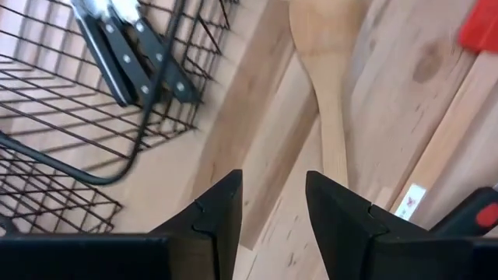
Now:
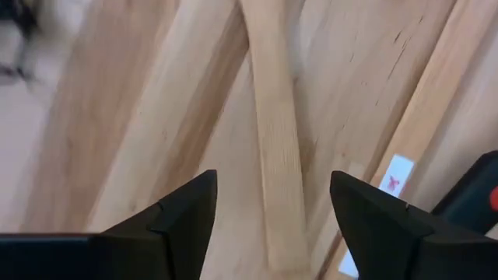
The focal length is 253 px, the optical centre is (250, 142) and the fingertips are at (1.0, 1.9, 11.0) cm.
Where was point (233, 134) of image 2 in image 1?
[307, 165]
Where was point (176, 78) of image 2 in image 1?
[274, 130]
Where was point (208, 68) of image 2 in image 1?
[293, 125]
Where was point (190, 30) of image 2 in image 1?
[284, 102]
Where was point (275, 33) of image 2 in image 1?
[334, 103]
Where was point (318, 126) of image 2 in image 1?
[362, 162]
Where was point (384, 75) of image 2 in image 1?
[408, 131]
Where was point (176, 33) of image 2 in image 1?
[275, 104]
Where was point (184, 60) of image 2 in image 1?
[279, 120]
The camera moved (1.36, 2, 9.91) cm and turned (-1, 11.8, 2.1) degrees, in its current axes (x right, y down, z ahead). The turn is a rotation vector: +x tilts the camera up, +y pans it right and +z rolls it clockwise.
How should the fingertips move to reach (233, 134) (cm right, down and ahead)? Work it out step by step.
In image 1: (307, 165)
Lens distortion: small
With the camera's turn undone = (307, 165) rotated by (1, -11.8, -2.1) degrees = (255, 159)
Shift in y = 159 - 134 = 25 px
Pixels from centre = 159 - 142 = 17 px
Depth = (focal length · move down - pixels from centre · move ahead) / shift = (253 · 2 - 17 · 9.91) / 25 = (506 - 168.47) / 25 = 337.53 / 25 = 13.5 cm
Right of the camera = (x - centre x) · depth / focal length = (233 - 250) · 13.5 / 253 = -0.9 cm
Down from the camera = (y - centre y) · depth / focal length = (134 - 142) · 13.5 / 253 = -0.4 cm
Offset = (right, down, depth) - fingertips = (-0.9, -0.4, 13.5) - (1.0, 1.9, 11.0) = (-1.9, -2.3, 2.5) cm
If I closed now, would that point be between the fingertips? no
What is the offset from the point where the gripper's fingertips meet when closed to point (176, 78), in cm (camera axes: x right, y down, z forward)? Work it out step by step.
In image 1: (274, 130)
Lens distortion: small
With the camera's turn undone = (274, 130) rotated by (1, -11.8, -2.1) degrees = (221, 126)
Shift in y = 126 - 78 = 48 px
Pixels from centre = 126 - 142 = -16 px
Depth = (focal length · move down - pixels from centre · move ahead) / shift = (253 · 2 - (-16) · 9.91) / 48 = (506 - (-158.56)) / 48 = 664.56 / 48 = 13.8 cm
Right of the camera = (x - centre x) · depth / focal length = (176 - 250) · 13.8 / 253 = -4.0 cm
Down from the camera = (y - centre y) · depth / focal length = (78 - 142) · 13.8 / 253 = -3.5 cm
Offset = (right, down, depth) - fingertips = (-4.0, -3.5, 13.8) - (1.0, 1.9, 11.0) = (-5.0, -5.4, 2.8) cm
If I closed now, would that point be between the fingertips? no
